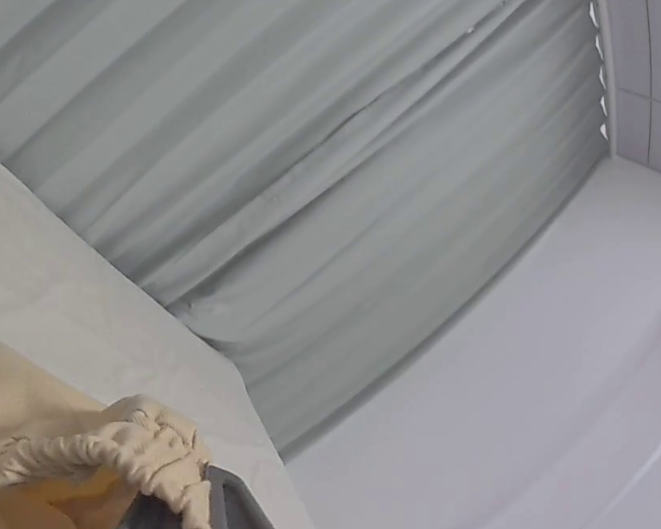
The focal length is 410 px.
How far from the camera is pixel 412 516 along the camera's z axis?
1985 millimetres

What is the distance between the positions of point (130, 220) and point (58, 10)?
0.67 metres

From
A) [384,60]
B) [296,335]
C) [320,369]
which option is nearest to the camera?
[384,60]

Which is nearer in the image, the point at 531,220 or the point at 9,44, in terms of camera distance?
the point at 9,44

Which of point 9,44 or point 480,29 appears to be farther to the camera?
point 480,29

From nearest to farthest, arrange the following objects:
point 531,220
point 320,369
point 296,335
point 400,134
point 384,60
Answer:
1. point 384,60
2. point 400,134
3. point 296,335
4. point 320,369
5. point 531,220

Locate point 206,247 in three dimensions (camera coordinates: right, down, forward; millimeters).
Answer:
(-407, -58, 1342)

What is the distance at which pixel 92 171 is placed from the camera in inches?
41.05

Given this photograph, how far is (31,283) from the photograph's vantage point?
2.114ft

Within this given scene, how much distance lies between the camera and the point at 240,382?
5.300 feet

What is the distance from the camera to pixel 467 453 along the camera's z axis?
80.10 inches

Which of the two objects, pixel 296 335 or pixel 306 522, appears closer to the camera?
pixel 306 522

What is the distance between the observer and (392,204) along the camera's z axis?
1693 millimetres

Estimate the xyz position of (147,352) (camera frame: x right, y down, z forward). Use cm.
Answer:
(-44.5, 22.6, 95.0)

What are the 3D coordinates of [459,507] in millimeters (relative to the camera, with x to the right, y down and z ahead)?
(722, 1200, 1998)

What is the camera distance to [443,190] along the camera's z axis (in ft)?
5.92

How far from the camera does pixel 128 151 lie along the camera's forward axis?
1.08 meters

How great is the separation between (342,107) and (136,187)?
0.74 m

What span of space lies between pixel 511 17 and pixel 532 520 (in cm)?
237.4

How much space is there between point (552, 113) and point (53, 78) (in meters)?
2.19

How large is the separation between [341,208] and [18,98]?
113.9 cm

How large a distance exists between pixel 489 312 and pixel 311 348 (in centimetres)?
107.1

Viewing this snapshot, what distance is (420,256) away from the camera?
6.329ft
